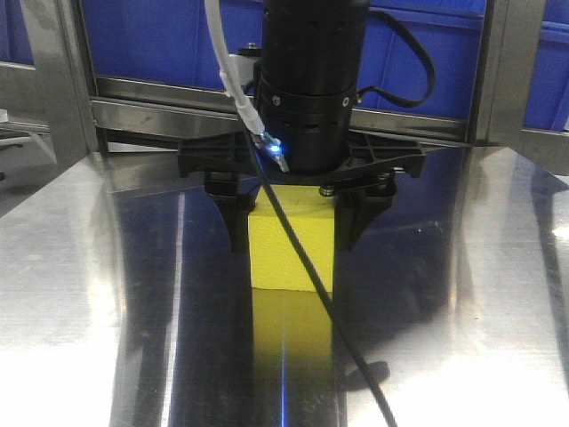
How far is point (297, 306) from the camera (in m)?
0.326
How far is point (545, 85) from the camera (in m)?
0.707
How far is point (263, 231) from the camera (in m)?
0.306
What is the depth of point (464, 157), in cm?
70.0
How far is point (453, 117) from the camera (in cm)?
72.0
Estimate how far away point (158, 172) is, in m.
0.675
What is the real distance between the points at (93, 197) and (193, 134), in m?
0.188
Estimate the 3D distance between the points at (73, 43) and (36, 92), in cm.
12.3
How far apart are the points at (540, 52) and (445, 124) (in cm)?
18.1
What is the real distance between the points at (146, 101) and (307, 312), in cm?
48.4
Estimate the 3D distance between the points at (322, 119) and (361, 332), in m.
0.186
